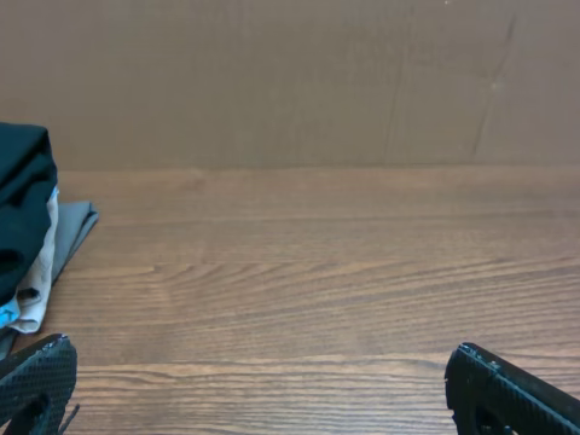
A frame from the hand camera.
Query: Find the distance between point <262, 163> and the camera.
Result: 61.2cm from the camera.
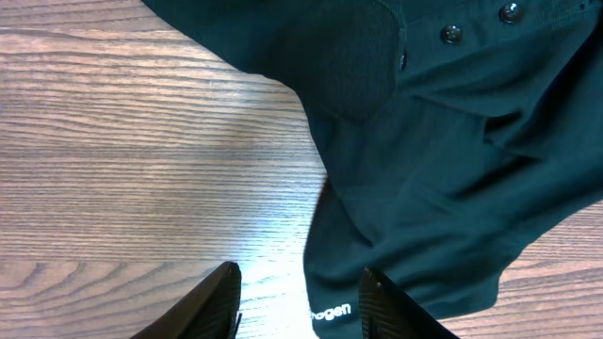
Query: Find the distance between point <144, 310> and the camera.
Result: 24.5cm from the camera.
